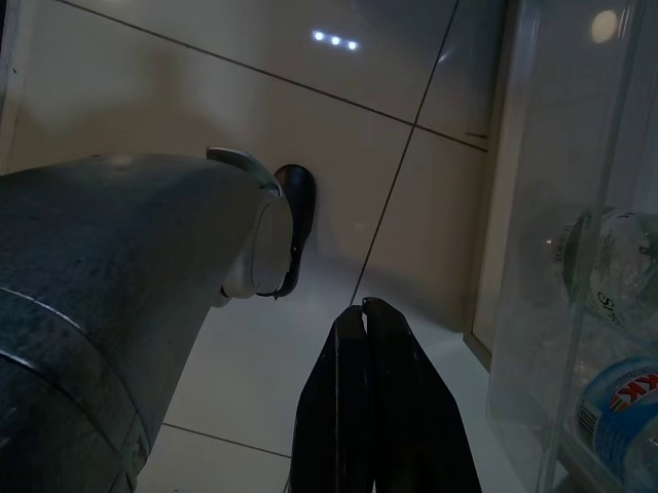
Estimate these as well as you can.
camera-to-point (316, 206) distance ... 25.2 in
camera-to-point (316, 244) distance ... 25.6 in
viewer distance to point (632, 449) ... 7.5 in
